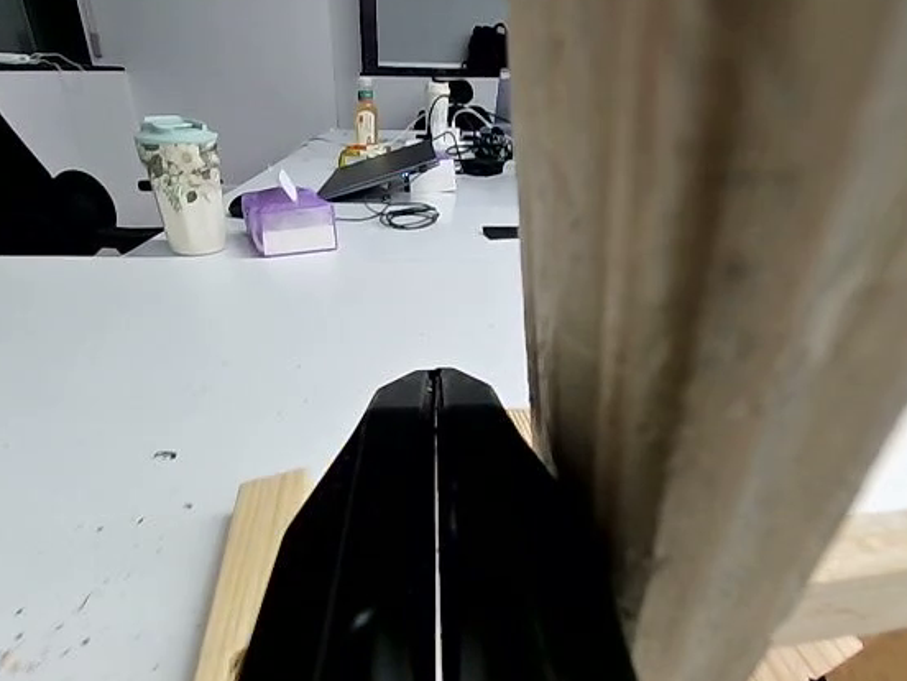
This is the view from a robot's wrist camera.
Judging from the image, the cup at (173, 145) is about 15.5cm long.
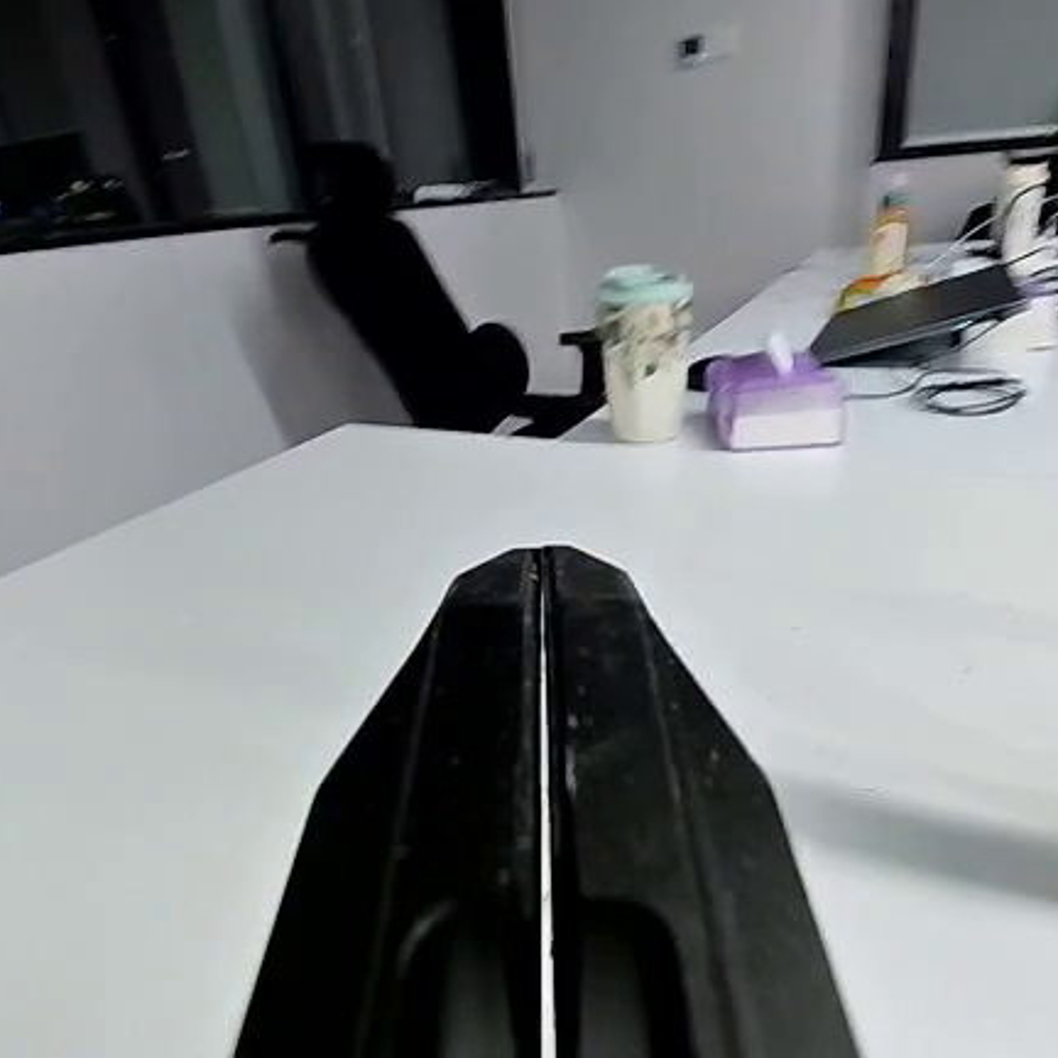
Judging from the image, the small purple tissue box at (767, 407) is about 10.9cm long.
